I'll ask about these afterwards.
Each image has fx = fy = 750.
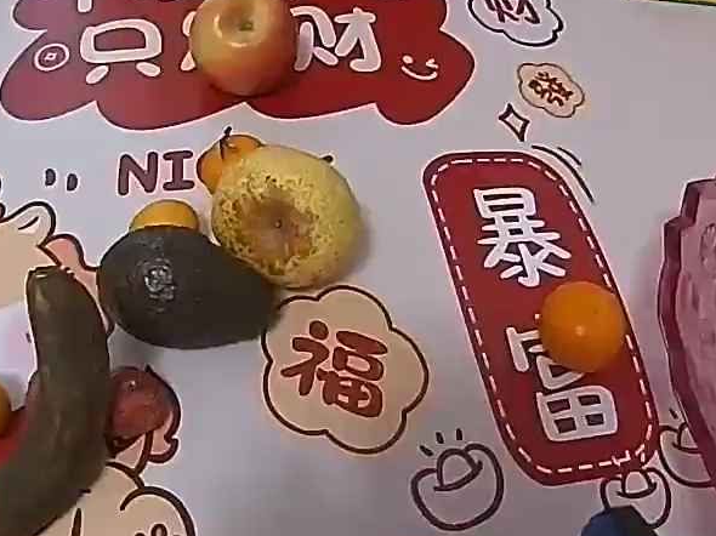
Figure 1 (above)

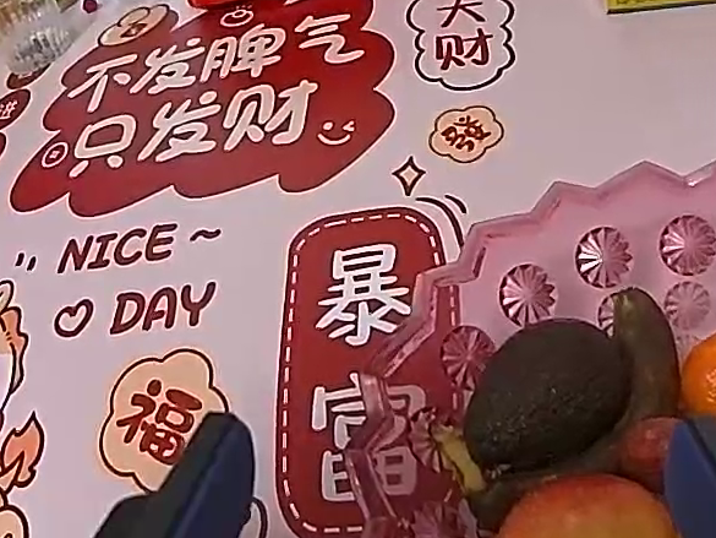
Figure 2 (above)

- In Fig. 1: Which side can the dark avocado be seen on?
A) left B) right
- A) left
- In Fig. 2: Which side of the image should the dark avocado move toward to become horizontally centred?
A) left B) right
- A) left
